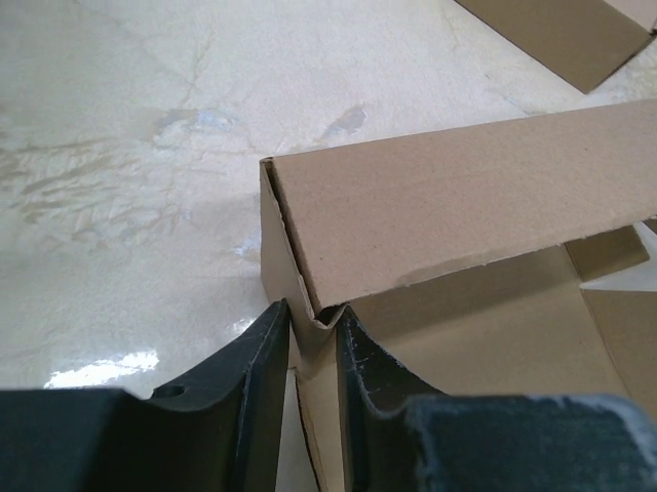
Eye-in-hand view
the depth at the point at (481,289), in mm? 213
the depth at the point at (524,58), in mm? 283
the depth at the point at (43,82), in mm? 205
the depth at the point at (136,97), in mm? 213
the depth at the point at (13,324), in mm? 168
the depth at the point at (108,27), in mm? 224
